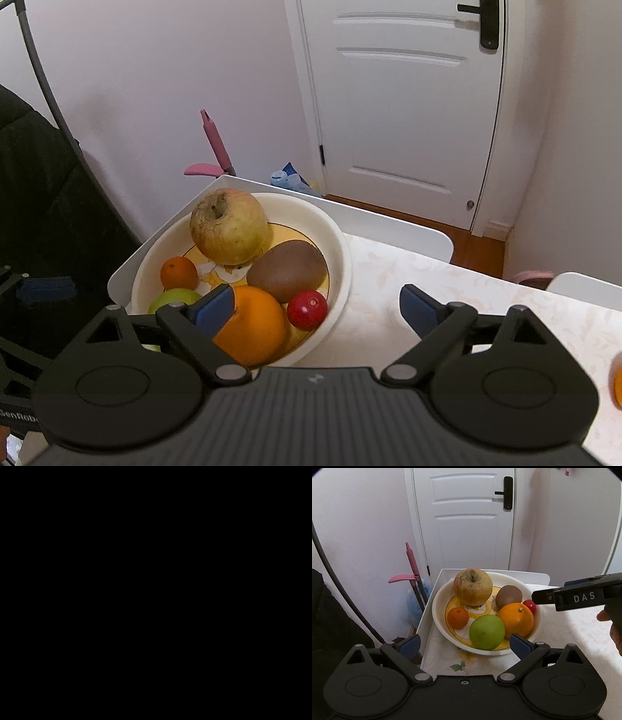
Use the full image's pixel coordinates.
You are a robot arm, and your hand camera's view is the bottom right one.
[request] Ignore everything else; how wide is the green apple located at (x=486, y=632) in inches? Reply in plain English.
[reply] A grasp on the green apple located at (x=486, y=632) requires a jaw opening of about 2.0 inches.
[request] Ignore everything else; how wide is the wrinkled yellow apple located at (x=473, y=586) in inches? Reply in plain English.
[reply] A grasp on the wrinkled yellow apple located at (x=473, y=586) requires a jaw opening of about 2.8 inches.
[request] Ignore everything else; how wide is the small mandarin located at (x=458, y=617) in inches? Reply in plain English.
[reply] A grasp on the small mandarin located at (x=458, y=617) requires a jaw opening of about 1.4 inches.
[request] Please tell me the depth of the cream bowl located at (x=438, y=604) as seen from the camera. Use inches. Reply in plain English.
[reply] The camera's distance to the cream bowl located at (x=438, y=604) comes out to 10.3 inches.
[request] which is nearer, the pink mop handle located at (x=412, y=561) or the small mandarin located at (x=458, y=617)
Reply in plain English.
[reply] Looking at the pink mop handle located at (x=412, y=561) and the small mandarin located at (x=458, y=617), the camera sits closer to the small mandarin.
